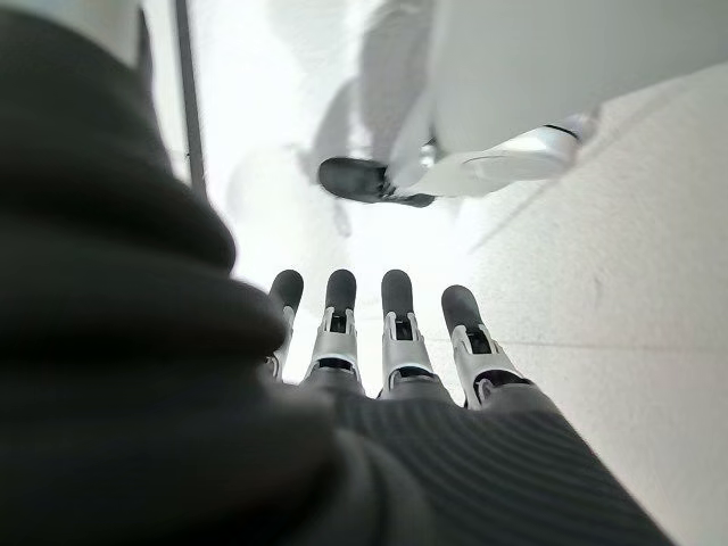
What is the distance between the camera and point x=295, y=38 (cm)? Use a full sentence.
Answer:
In camera coordinates, point x=295, y=38 has a depth of 46.6 centimeters.
Point x=386, y=80 is how far from the camera (cm)? Use a full sentence.
Answer:
From where the picture was taken, point x=386, y=80 is about 47.1 centimeters away.
Please report the distance between the lens and point x=332, y=249. [cm] Use a full sentence.
Answer:
The camera sees point x=332, y=249 at a depth of 51.5 centimeters.
point x=190, y=73 further from lens than point x=628, y=421
(yes/no)
Answer:
no
I want to know how far point x=358, y=134 is from the camera. [cm] Use a full sentence.
Answer:
Looking through the camera, point x=358, y=134 is about 48.5 centimeters away.
what is distance of point x=681, y=89 to the camera
[cm] Use a full sentence.
Answer:
Relative to the camera, point x=681, y=89 sits at a depth of 43.3 centimeters.
